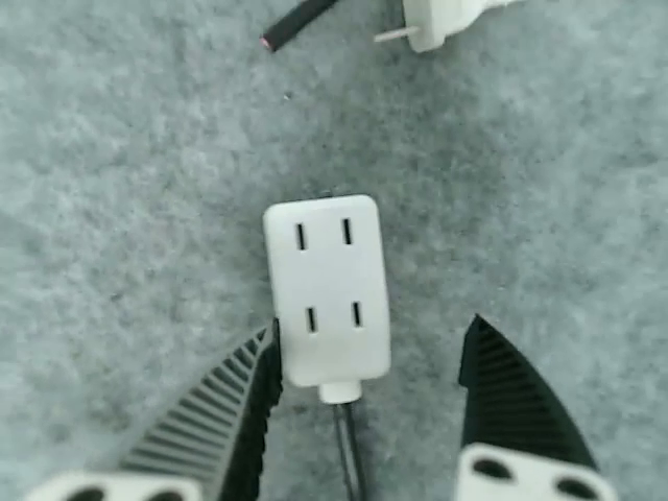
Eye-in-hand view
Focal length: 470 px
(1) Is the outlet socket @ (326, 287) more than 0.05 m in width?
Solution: No
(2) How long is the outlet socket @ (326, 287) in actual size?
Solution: 0.057 m
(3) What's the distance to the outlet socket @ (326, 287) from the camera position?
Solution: 0.125 m
